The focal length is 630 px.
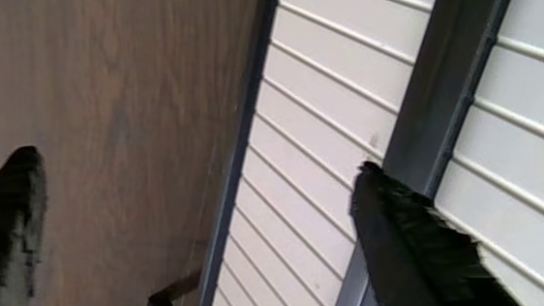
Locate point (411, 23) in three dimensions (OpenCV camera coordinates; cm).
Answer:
(5.3, -5.0, 26.8)

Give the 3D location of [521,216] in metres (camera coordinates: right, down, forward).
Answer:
(0.078, 0.021, 0.217)

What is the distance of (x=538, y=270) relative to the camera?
211 millimetres

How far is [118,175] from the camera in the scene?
0.489 meters

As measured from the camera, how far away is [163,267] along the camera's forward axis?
546mm

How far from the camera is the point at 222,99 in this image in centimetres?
50.5

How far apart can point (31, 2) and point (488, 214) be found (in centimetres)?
32.1

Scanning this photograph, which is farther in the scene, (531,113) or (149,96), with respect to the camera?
(149,96)

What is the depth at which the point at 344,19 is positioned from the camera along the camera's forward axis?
30.7 centimetres

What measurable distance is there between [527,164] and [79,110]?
1.073 ft

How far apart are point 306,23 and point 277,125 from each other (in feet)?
0.188

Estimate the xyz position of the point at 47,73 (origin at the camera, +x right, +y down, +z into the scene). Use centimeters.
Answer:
(-16.1, -5.8, 43.1)

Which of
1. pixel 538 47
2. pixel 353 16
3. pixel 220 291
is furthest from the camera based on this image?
pixel 220 291

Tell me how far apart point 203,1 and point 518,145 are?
29.9cm

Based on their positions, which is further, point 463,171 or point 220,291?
point 220,291

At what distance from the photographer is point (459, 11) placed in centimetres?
23.3

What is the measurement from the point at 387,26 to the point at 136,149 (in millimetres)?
263

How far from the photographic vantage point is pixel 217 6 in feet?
1.550

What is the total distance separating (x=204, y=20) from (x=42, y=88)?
130 millimetres

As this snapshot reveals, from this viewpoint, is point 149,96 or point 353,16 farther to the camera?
point 149,96

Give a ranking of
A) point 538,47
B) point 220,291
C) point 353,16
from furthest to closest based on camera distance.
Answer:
point 220,291, point 353,16, point 538,47

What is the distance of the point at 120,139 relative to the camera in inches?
18.83

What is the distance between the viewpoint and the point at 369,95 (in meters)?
0.290
